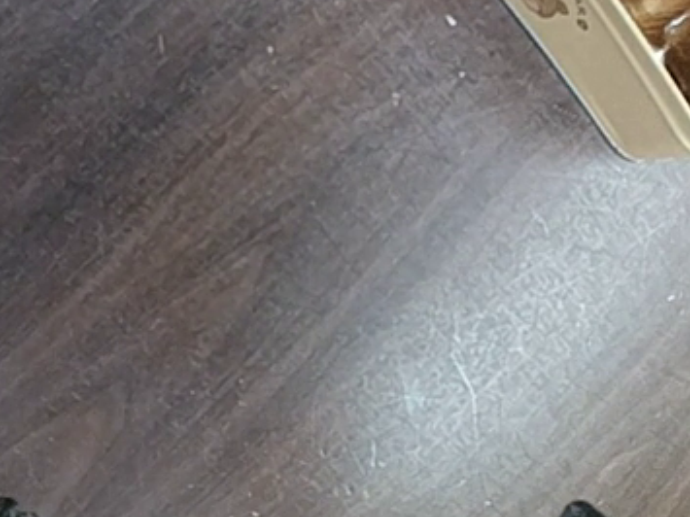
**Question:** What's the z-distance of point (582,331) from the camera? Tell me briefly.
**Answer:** Along the camera's viewing axis, point (582,331) is 26.2 cm out.

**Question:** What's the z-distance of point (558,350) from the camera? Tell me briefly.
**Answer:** Along the camera's viewing axis, point (558,350) is 26.1 cm out.

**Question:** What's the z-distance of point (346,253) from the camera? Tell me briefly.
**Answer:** Along the camera's viewing axis, point (346,253) is 24.0 cm out.

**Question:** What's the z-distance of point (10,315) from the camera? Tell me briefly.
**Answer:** Along the camera's viewing axis, point (10,315) is 21.8 cm out.

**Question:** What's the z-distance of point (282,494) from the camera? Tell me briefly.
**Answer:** Along the camera's viewing axis, point (282,494) is 24.4 cm out.

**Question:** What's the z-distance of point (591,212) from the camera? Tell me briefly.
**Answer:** Along the camera's viewing axis, point (591,212) is 25.8 cm out.

